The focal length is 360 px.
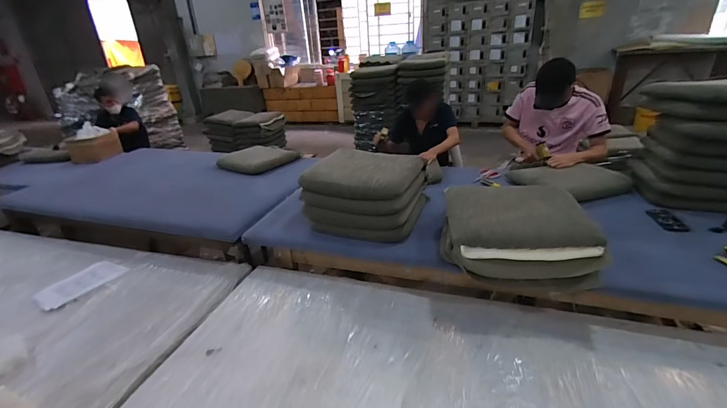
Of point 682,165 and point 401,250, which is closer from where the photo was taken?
point 401,250

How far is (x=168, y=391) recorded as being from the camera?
3.350ft

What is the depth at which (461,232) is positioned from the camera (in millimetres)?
1107

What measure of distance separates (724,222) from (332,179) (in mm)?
1483

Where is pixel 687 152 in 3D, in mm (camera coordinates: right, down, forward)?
(1386, -221, 1541)

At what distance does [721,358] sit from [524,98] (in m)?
1.514

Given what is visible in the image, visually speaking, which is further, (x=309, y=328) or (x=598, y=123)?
(x=598, y=123)

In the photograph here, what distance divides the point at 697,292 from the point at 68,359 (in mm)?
2065

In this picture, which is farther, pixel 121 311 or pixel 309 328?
pixel 121 311

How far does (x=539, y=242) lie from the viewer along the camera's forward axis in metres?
1.044

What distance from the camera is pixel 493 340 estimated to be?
3.625 ft

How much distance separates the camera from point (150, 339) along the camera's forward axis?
1.221 metres

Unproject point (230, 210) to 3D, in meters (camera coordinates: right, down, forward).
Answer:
(-0.806, 0.041, 2.188)

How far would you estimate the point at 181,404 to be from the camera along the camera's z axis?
3.207 feet

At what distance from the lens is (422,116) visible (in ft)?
7.725

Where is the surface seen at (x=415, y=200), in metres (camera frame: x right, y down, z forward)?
(0.214, -0.013, 1.491)

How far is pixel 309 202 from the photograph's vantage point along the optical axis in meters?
1.469

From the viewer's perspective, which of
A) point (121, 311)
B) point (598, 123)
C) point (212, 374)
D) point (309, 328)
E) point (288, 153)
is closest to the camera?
point (212, 374)

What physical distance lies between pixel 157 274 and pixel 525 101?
2110 mm

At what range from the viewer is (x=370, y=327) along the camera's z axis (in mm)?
1199

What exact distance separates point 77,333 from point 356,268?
1013 mm

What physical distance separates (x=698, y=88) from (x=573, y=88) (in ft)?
1.804

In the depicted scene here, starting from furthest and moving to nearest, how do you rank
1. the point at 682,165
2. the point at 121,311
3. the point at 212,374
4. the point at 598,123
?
the point at 598,123, the point at 682,165, the point at 121,311, the point at 212,374
